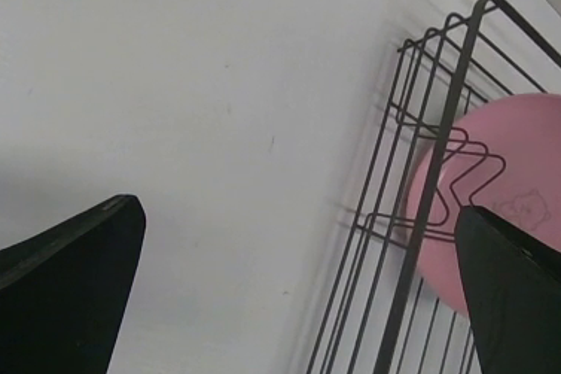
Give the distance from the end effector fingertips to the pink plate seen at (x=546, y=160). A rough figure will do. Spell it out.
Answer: Thirty-nine centimetres
